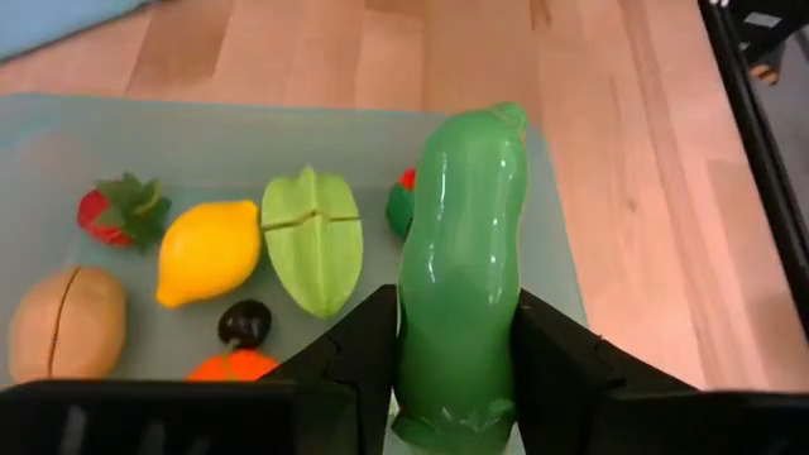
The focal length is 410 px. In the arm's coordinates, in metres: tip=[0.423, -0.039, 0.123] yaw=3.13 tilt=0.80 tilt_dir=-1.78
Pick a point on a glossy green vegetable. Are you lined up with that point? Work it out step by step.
Glossy green vegetable: pixel (460, 266)
Spot straight below the gripper: (446, 303)
Error right in the picture ≈ -0.005 m (measured parallel to the ground, though from here the point appears right of the landing spot)
Error up in the picture ≈ 0.001 m
Picture right, in the arm's axes = (cos(yaw), sin(yaw)) = (cos(3.13), sin(3.13)) = (-1.000, 0.012)
Picture up, in the arm's axes = (-sin(yaw), cos(yaw)) = (-0.012, -1.000)
Move = error right · picture right + error up · picture up = -0.005 · (-1.000, 0.012) + 0.001 · (-0.012, -1.000) = (0.005, -0.001) m
New position = tip + move = (0.423, -0.039) + (0.005, -0.001) = (0.428, -0.040) m
Distance to move = √(0.005² + (-0.001)²) = 0.005 m
Lined up (within 0.02 m)? 0.005 < 0.02, so yes
